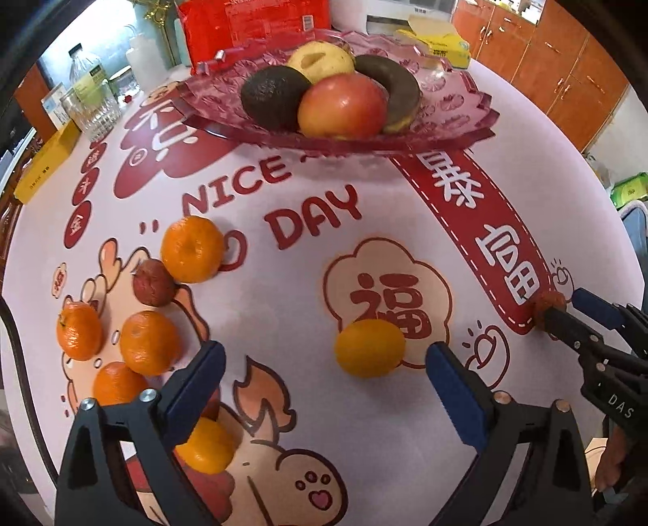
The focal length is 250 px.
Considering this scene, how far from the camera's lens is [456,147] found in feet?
0.359

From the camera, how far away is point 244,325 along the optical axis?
143 millimetres

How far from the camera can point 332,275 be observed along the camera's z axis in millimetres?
156

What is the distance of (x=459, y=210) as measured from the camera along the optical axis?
0.178 metres

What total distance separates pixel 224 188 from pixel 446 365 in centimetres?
19.1

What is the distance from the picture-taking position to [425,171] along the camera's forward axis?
7.54 inches

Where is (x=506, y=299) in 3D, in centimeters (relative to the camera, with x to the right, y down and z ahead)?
(14.0, 1.9, 15.1)

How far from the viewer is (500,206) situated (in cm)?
18.3

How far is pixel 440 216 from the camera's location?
17.4 cm

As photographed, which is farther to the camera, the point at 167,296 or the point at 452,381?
the point at 167,296

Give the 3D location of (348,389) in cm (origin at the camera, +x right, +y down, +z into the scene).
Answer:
(1.5, 6.6, 13.1)

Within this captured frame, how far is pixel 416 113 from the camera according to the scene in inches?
7.12

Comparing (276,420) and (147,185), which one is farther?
(147,185)

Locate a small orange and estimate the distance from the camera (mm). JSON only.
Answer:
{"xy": [369, 348], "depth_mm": 116}

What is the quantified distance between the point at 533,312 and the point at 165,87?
58.8 centimetres

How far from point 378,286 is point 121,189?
0.873 ft

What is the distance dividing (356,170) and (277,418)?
0.187 m

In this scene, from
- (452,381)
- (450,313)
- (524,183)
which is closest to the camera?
(452,381)
